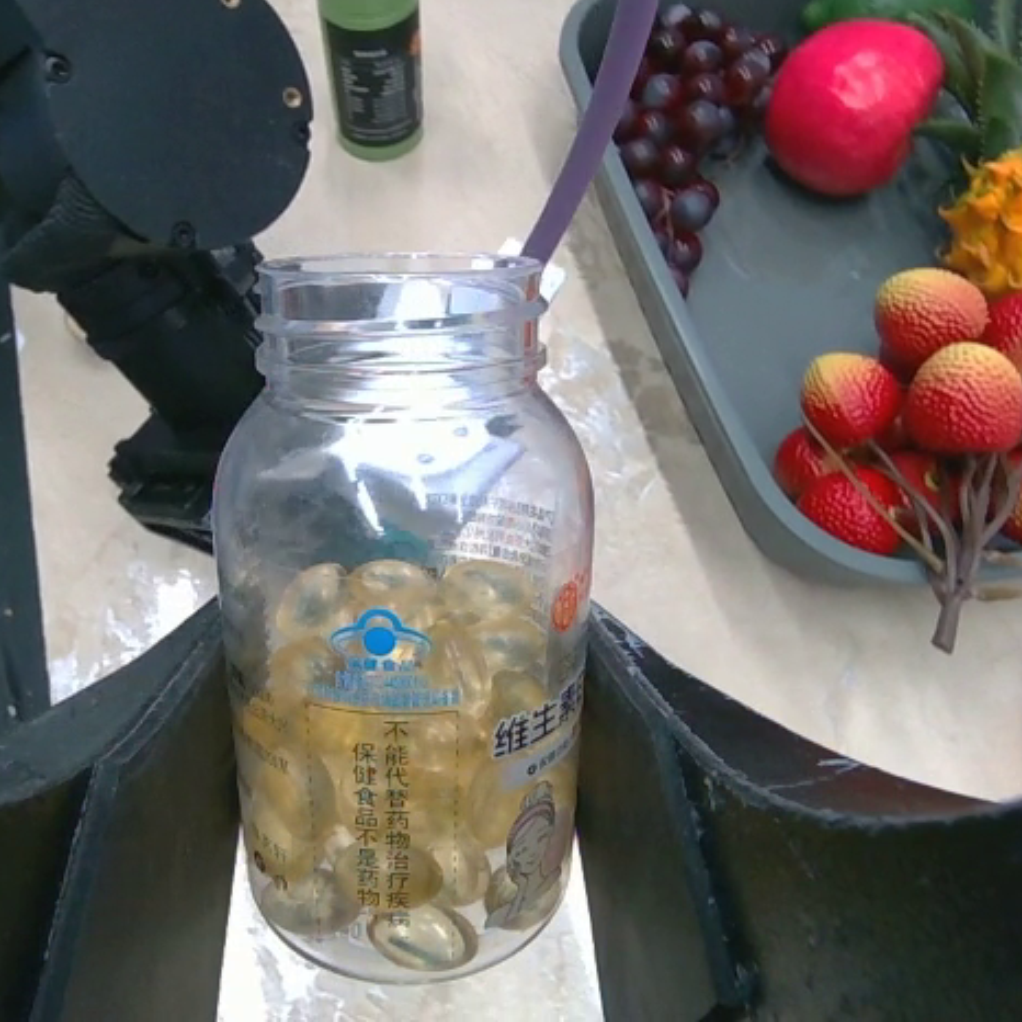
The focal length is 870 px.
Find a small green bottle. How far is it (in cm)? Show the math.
Position in the image: (369, 7)
Endpoints: (329, 65), (419, 61)
Size in pixels = √((419 - 329)² + (65 - 61)²) = 90 px
Physical size ≈ 4.5 cm
Depth = focal length · physical size / size in pixels = 870 · 4.5 / 90 = 43.5 cm
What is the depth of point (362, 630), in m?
0.099
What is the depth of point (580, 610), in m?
0.111
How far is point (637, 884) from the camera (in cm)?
9.6
